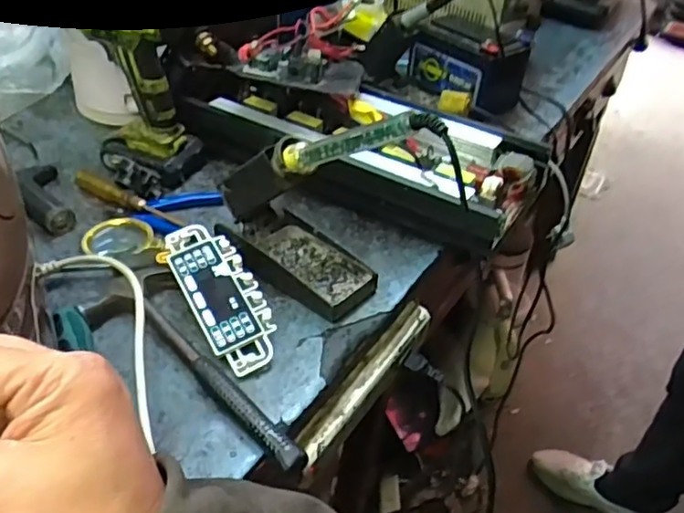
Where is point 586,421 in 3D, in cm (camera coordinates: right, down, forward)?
(59.1, 39.8, 152.4)

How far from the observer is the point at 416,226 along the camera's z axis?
26.94 inches

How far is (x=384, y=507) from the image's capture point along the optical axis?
1.26 m

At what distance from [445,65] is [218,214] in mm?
432

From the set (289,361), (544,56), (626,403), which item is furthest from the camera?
(626,403)

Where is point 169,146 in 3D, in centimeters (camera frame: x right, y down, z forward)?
(-19.9, -12.7, 72.9)

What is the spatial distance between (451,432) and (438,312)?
0.59 metres

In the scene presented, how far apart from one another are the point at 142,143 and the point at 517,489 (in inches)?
42.19

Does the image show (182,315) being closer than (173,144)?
Yes

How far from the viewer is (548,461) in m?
1.36

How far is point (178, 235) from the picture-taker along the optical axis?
595 millimetres

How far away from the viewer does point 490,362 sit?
140.7cm

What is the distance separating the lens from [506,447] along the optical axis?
1377 millimetres

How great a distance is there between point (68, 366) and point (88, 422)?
24mm

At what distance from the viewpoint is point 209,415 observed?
0.50 meters

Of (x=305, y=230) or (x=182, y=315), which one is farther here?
(x=305, y=230)

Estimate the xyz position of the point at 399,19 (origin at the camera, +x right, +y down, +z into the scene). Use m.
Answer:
(0.079, -0.323, 0.862)

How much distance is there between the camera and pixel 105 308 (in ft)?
1.86

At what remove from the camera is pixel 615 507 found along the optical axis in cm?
127.6

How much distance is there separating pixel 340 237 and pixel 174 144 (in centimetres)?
22.5

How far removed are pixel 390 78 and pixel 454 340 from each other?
2.229 ft

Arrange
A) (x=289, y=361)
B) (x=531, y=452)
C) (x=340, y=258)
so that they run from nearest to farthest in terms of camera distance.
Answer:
(x=289, y=361) → (x=340, y=258) → (x=531, y=452)
